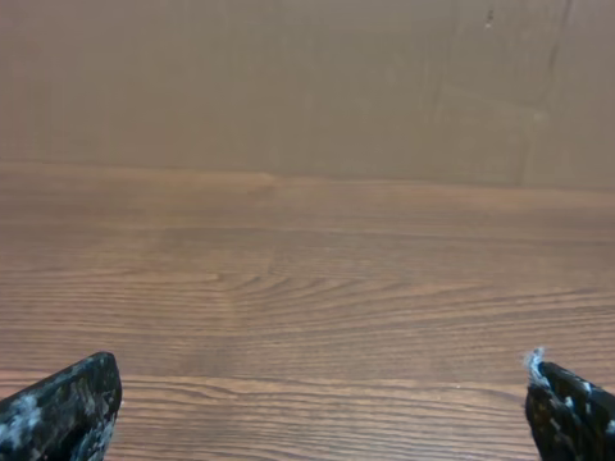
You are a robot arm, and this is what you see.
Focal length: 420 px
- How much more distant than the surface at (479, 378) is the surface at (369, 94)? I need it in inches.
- around 10 in
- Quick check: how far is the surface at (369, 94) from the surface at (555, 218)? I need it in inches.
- around 12 in
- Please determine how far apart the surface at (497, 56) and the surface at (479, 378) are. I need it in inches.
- around 17 in
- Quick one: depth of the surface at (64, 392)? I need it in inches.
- around 3 in
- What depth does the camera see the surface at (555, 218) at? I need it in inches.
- around 21 in
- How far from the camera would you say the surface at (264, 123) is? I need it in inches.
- around 23 in
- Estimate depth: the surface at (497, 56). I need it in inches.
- around 21 in
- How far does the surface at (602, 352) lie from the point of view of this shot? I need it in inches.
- around 13 in
